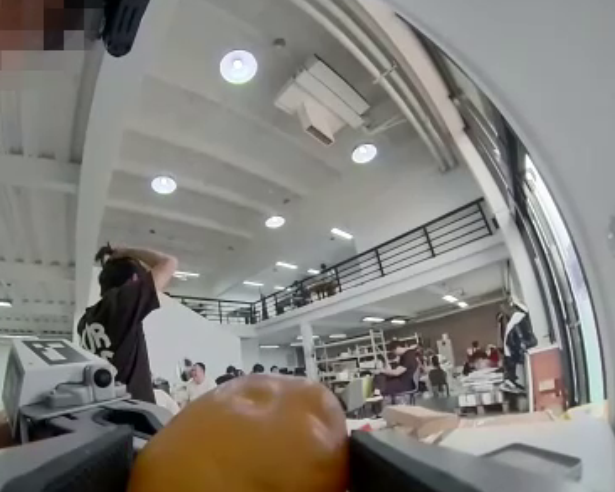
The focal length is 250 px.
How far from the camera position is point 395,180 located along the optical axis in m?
6.451

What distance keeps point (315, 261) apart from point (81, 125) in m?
6.309

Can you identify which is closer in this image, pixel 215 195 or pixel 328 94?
pixel 328 94

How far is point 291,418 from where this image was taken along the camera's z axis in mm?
66

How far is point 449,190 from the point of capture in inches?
222.20

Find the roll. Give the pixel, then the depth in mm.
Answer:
(236, 489), 45 mm

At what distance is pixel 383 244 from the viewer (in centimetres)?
615.9

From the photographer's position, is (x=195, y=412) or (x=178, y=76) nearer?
(x=195, y=412)

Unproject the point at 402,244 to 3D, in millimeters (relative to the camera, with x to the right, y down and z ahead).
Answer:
(2143, -79, 5925)

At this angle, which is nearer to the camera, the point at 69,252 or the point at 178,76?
the point at 69,252

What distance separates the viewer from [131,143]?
13.191ft

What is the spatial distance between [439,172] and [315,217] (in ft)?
10.420

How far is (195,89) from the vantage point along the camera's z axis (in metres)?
3.790

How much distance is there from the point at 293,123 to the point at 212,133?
1.557 metres

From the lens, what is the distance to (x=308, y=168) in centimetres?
618.1

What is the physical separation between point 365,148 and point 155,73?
4.053 m

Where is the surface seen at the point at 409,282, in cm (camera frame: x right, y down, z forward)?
(216.9, 71.5, 544.5)

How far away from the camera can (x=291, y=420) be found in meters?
0.066
